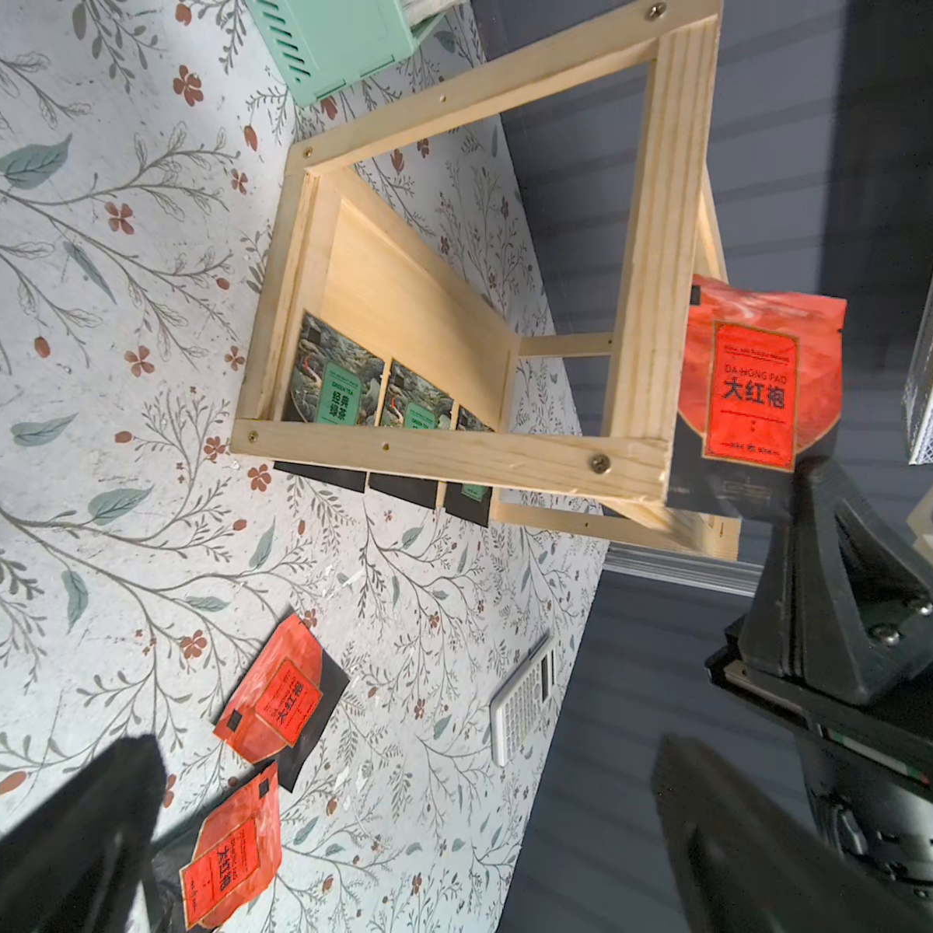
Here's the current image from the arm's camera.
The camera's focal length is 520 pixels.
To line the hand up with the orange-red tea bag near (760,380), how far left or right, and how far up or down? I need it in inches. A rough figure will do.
Right 5 inches and up 1 inch
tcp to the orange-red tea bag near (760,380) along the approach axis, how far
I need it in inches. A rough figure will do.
Around 5 inches
